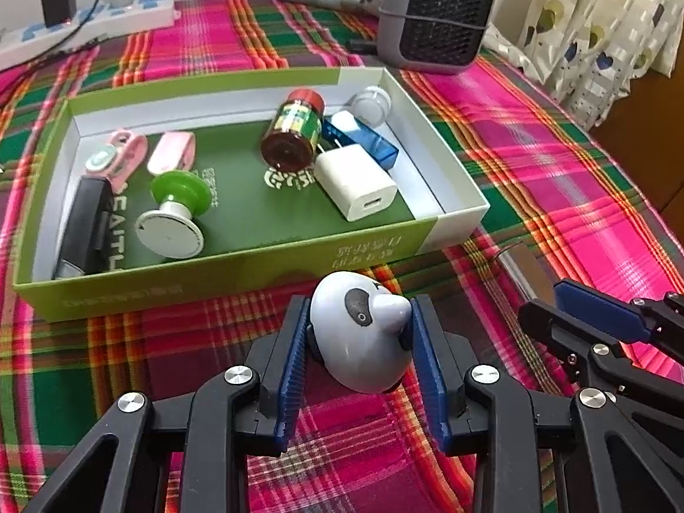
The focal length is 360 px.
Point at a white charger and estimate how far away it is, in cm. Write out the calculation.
Location: (350, 176)
Endpoints: (332, 150), (378, 211)
Size in pixels = √((378 − 332)² + (211 − 150)²) = 76 px
Real size ≈ 4.5 cm
Distance = focal length × real size / size in pixels = 360 × 4.5 / 76 = 21.3 cm
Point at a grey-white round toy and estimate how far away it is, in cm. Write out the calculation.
Location: (356, 320)
Endpoints: (314, 331), (400, 333)
Size in pixels = √((400 − 314)² + (333 − 331)²) = 86 px
Real size ≈ 2.7 cm
Distance = focal length × real size / size in pixels = 360 × 2.7 / 86 = 11.3 cm
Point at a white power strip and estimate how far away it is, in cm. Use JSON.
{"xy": [153, 11], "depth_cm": 32.1}
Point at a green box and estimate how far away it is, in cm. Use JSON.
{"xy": [117, 107], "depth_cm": 20.2}
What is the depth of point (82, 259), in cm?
12.6
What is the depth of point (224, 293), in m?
0.158
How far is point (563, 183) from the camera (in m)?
0.287
